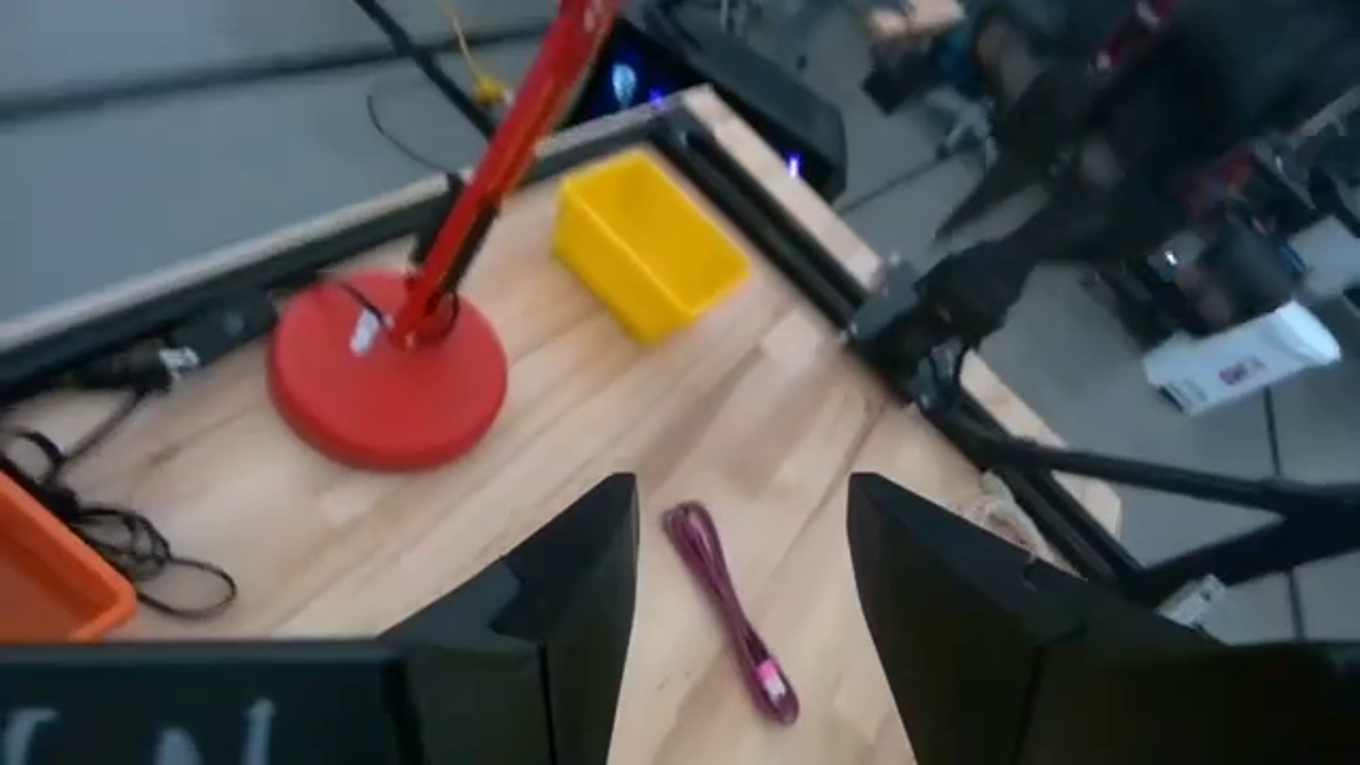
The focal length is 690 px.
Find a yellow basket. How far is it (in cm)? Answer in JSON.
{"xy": [683, 268], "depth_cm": 63.9}
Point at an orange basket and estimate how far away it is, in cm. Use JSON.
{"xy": [69, 598], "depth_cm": 30.6}
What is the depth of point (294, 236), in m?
0.471
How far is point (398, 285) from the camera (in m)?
0.475
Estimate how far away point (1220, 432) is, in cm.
351.0
